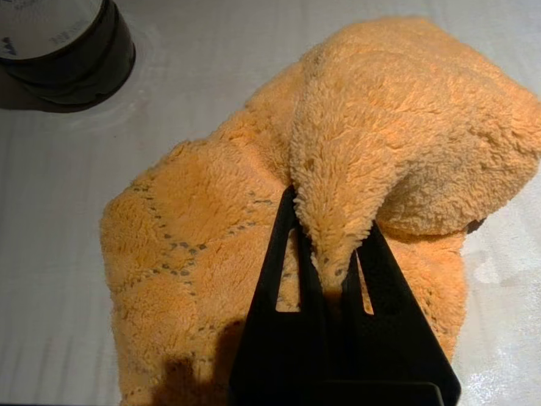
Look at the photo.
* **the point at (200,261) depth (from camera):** 12.9 centimeters.
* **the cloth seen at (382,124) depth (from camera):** 9.9 centimeters.
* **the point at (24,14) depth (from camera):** 16.6 centimeters.
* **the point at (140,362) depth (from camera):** 12.5 centimeters.
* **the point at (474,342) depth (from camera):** 14.7 centimeters.
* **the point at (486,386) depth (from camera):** 14.0 centimeters.
